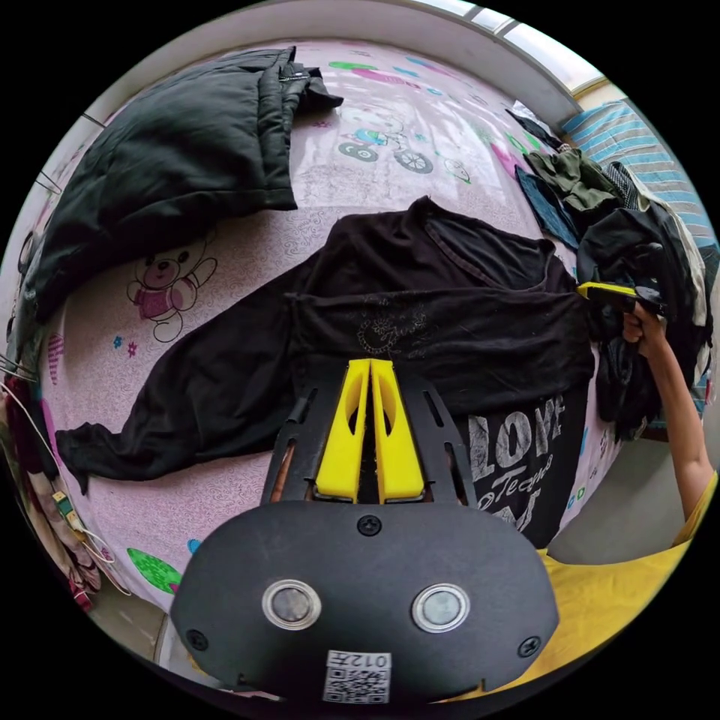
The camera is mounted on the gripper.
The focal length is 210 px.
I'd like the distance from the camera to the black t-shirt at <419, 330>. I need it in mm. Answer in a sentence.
The range from the camera to the black t-shirt at <419, 330> is 216 mm.
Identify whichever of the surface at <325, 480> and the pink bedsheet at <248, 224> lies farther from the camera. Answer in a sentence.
When the surface at <325, 480> and the pink bedsheet at <248, 224> are compared by camera distance, the farther is the pink bedsheet at <248, 224>.
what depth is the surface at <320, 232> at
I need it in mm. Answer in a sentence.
The depth of the surface at <320, 232> is 197 mm.
